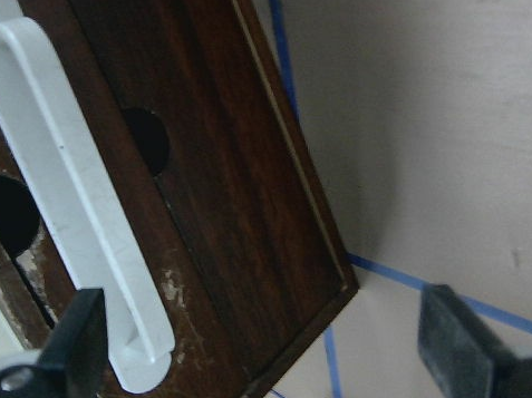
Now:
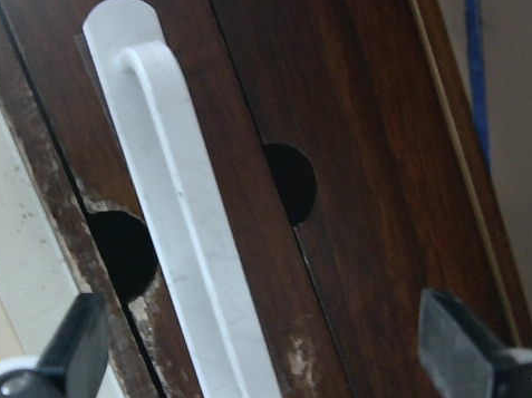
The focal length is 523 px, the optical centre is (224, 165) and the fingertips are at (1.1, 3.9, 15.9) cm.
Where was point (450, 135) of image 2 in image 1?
[267, 95]
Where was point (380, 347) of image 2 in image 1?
[234, 269]
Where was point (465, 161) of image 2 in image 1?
[280, 114]
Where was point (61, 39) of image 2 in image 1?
out of view
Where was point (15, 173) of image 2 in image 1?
out of view
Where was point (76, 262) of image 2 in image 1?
out of view
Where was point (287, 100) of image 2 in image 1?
[137, 70]
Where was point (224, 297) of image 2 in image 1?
[109, 231]
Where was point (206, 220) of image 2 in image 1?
[87, 168]
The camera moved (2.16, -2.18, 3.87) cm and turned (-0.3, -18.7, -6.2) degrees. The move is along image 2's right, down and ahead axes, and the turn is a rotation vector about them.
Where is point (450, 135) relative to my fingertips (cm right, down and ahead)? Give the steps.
In image 1: (267, 95)
Lens distortion: small
Without the rotation = (267, 95) rotated by (0.3, 18.7, 6.2) degrees = (459, 101)
Disparity in y = 101 − 135 = -34 px
Pixels from centre = 101 − 165 = -64 px
Depth = (focal length × move down − pixels from centre × move ahead) / disparity = (523 × (-2.18) − (-64) × 3.87) / (-34) = (-1140.14 − (-247.68)) / (-34) = -892.46 / (-34) = 26.2 cm
Right of the camera = (x − centre x) × depth / focal length = (450 − 224) × 26.2 / 523 = 11.3 cm
Down from the camera = (y − centre y) × depth / focal length = (135 − 165) × 26.2 / 523 = -1.5 cm
From the fingertips = (right, down, depth) − fingertips = (11.3, -1.5, 26.2) − (1.1, 3.9, 15.9) = (10.2, -5.4, 10.3) cm
Between the fingers? no
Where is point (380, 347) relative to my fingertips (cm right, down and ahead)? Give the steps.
In image 1: (234, 269)
Lens distortion: small
Without the rotation = (234, 269) rotated by (0.3, 18.7, 6.2) degrees = (400, 282)
Disparity in y = 282 − 347 = -65 px
Pixels from centre = 282 − 165 = 117 px
Depth = (focal length × move down − pixels from centre × move ahead) / disparity = (523 × (-2.18) − 117 × 3.87) / (-65) = (-1140.14 − 452.79) / (-65) = -1592.93 / (-65) = 24.5 cm
Right of the camera = (x − centre x) × depth / focal length = (380 − 224) × 24.5 / 523 = 7.3 cm
Down from the camera = (y − centre y) × depth / focal length = (347 − 165) × 24.5 / 523 = 8.5 cm
From the fingertips = (right, down, depth) − fingertips = (7.3, 8.5, 24.5) − (1.1, 3.9, 15.9) = (6.2, 4.6, 8.6) cm
Between the fingers? no
